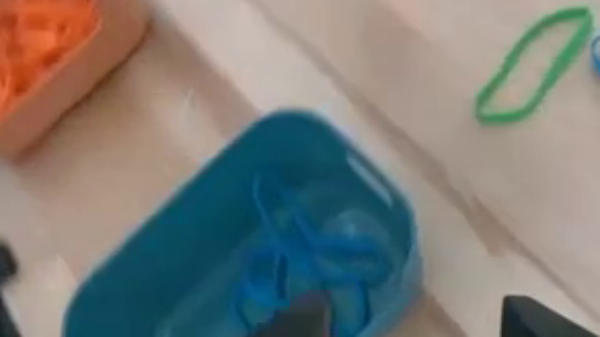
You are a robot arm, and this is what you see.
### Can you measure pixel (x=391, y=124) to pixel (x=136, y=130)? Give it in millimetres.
160 mm

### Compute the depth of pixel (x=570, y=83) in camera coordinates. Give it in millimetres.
320 mm

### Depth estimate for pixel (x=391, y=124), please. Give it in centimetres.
34.8 cm

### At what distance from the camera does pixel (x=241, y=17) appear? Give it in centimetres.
41.8 cm

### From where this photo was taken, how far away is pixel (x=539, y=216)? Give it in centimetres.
29.9 cm

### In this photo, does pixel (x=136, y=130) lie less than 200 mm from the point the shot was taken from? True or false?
false

